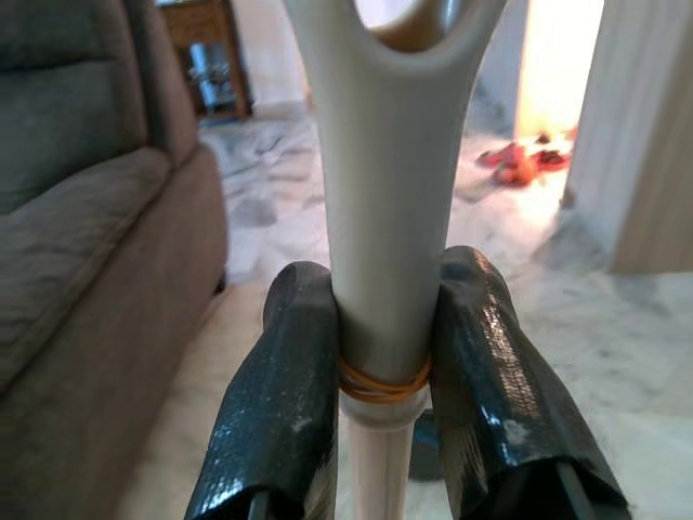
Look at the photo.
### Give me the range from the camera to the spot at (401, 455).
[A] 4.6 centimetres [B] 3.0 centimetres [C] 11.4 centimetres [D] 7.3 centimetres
[C]

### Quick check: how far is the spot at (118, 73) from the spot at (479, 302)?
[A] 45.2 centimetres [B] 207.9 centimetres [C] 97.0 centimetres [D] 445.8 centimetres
[C]

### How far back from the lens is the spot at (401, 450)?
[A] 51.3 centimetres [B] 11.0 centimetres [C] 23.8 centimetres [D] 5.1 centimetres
[B]

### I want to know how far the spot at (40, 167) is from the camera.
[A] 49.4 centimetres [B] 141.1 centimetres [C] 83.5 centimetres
[C]

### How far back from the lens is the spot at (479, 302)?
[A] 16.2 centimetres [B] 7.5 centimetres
[B]

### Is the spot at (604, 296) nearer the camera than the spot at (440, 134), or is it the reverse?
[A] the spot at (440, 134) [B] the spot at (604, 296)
[A]

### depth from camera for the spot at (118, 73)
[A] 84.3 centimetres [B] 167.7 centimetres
[A]

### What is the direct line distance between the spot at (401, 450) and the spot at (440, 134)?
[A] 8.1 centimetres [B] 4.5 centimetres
[A]

